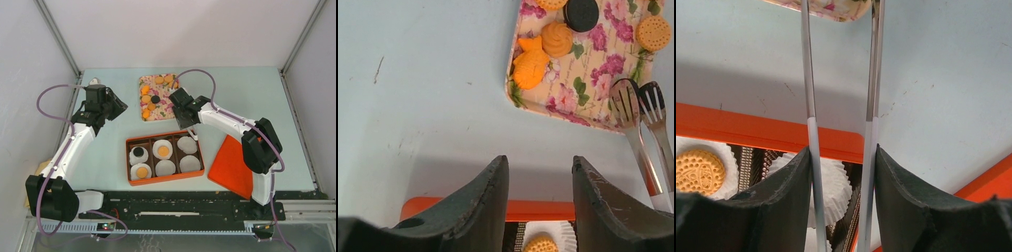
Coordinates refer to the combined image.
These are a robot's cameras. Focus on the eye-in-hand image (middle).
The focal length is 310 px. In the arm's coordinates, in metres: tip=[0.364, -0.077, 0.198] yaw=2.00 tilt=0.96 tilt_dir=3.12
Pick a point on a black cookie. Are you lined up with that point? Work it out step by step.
Black cookie: pixel (581, 12)
Where the gripper would land, going straight down: (442, 134)
Gap right in the picture ≈ 0.158 m
Gap up in the picture ≈ 0.140 m
Picture right, in the arm's axes = (cos(yaw), sin(yaw)) = (cos(2.00), sin(2.00)) = (-0.416, 0.909)
Picture up, in the arm's axes = (-sin(yaw), cos(yaw)) = (-0.909, -0.416)
Move = gap right × picture right + gap up × picture up = 0.158 × (-0.416, 0.909) + 0.140 × (-0.909, -0.416) = (-0.193, 0.085) m
Goal = tip + move = (0.364, -0.077) + (-0.193, 0.085) = (0.171, 0.008) m
Distance to move = √((-0.193)² + 0.085²) = 0.211 m
Lined up (within 0.02 m)? 0.211 ≥ 0.02, so no
